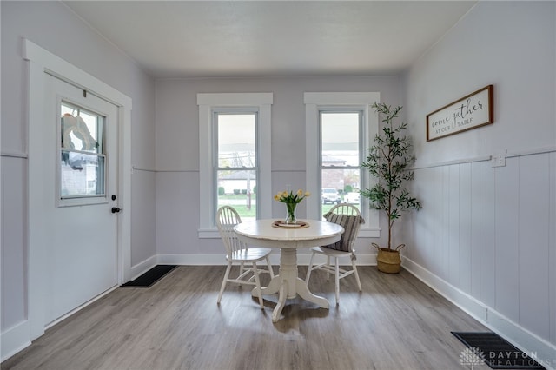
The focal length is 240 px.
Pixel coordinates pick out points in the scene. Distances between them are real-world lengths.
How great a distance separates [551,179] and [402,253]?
217 centimetres

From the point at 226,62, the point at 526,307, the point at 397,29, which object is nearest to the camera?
the point at 526,307

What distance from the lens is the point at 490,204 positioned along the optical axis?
1968 mm

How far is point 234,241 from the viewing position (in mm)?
2588

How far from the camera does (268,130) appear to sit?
346 centimetres

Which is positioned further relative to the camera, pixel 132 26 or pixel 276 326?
pixel 132 26

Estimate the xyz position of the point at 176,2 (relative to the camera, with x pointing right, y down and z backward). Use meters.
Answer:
(-0.86, -1.55, -2.04)

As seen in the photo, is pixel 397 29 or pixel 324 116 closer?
pixel 397 29

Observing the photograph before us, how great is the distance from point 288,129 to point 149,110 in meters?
1.98

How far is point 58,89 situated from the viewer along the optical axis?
2043 millimetres

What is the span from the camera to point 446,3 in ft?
6.84

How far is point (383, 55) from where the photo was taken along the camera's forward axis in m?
2.90

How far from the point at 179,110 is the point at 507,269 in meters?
4.00

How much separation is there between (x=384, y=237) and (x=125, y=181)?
11.4 ft

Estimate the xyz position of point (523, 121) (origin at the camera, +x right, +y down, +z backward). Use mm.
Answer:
(1737, -452, -1703)

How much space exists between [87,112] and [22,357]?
2043 mm

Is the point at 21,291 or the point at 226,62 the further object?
the point at 226,62

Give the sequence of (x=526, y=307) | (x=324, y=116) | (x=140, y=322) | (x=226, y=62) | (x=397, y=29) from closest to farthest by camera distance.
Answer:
(x=526, y=307) < (x=140, y=322) < (x=397, y=29) < (x=226, y=62) < (x=324, y=116)

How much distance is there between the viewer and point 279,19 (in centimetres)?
224

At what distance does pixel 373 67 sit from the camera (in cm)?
320

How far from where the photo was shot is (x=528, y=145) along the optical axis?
1.66m

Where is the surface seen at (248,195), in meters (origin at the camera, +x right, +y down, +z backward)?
(-0.43, 0.16, -3.60)

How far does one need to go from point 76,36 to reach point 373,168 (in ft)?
11.7
